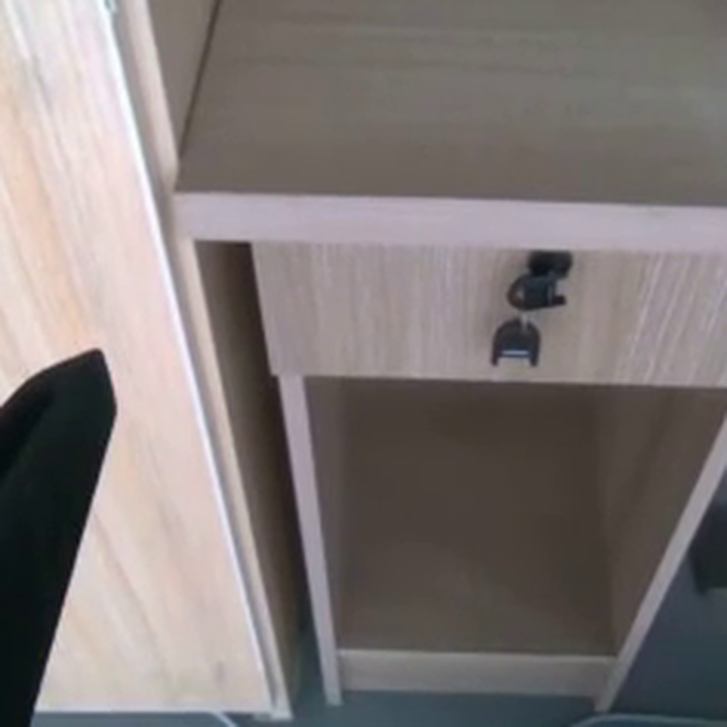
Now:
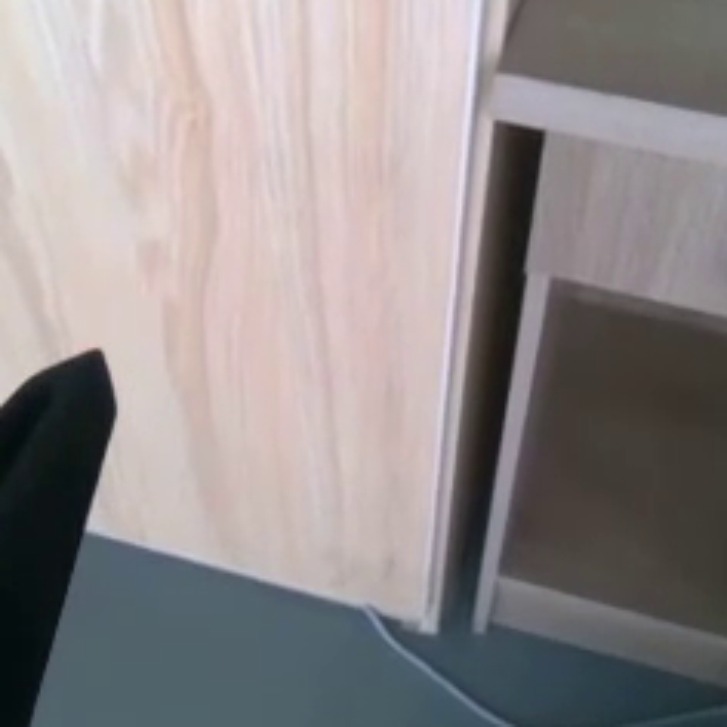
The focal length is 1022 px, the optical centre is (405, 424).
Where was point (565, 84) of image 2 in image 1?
[254, 193]
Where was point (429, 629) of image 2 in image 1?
[282, 715]
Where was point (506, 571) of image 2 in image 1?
[345, 644]
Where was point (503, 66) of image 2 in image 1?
[182, 183]
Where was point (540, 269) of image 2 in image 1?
[288, 370]
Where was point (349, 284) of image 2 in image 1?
hidden
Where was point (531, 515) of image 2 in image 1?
[360, 576]
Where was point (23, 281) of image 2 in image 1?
out of view
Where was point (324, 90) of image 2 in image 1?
out of view
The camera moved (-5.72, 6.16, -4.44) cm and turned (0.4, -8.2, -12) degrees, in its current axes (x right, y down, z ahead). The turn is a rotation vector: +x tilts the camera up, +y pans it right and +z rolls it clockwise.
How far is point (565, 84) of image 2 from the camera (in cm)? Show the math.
Match in image 1: (254, 193)
Lens distortion: small
Without the rotation = (254, 193) rotated by (-0.4, 8.2, 12) degrees = (450, 191)
Disparity in x = 450 - 565 = -115 px
Pixels from centre = 450 - 405 = 45 px
Depth = (focal length * move right - pixels from centre * move ahead) / disparity = (1022 * (-5.72) - 45 * (-4.44)) / (-115) = (-5845.84 - (-199.8)) / (-115) = -5646.04 / (-115) = 49.1 cm
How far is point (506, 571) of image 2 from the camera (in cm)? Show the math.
Match in image 1: (345, 644)
Lens distortion: small
Without the rotation = (345, 644) rotated by (-0.4, 8.2, 12) degrees = (445, 649)
Disparity in y = 649 - 571 = 78 px
Pixels from centre = 649 - 424 = 225 px
Depth = (focal length * move down - pixels from centre * move ahead) / disparity = (1022 * 6.16 - 225 * (-4.44)) / 78 = (6295.52 - (-999)) / 78 = 7294.52 / 78 = 93.5 cm
